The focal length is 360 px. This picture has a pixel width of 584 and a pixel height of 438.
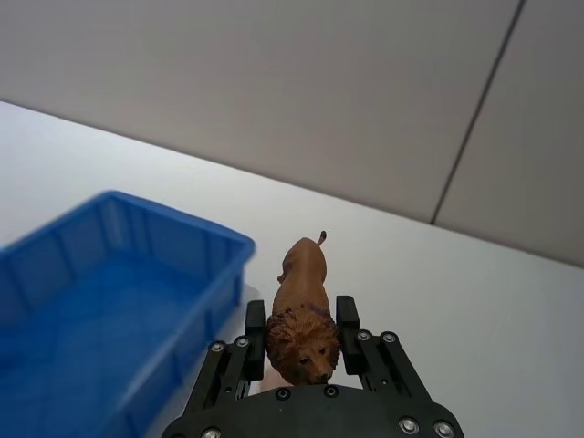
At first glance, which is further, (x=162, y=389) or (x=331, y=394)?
(x=162, y=389)

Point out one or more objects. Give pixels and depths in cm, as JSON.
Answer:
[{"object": "brown lion", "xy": [300, 278], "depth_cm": 16.9}]

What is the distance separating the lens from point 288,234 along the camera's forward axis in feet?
1.535

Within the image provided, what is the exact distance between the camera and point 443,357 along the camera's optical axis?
0.337 metres

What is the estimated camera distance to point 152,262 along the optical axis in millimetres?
391

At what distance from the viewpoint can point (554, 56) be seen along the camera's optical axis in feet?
1.245

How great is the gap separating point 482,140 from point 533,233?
0.150 m

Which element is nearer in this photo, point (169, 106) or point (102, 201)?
point (102, 201)

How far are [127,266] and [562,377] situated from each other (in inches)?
17.35

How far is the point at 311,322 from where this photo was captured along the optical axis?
0.153 metres

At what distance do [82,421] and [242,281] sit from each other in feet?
0.529

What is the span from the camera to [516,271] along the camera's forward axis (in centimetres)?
45.3

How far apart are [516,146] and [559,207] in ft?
0.327

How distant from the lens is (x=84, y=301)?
0.338 metres

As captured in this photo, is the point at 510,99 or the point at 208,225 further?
the point at 510,99

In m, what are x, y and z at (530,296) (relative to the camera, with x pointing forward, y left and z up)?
(0.417, -0.282, -0.090)

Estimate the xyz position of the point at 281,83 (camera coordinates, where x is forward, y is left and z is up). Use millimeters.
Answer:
(506, 12, 192)

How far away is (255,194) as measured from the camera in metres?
0.537
